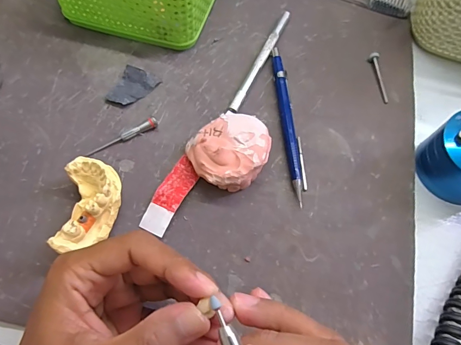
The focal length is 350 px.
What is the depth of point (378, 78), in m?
0.283
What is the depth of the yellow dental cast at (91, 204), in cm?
23.6
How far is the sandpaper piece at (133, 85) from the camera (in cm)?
28.5
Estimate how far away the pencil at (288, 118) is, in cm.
27.1
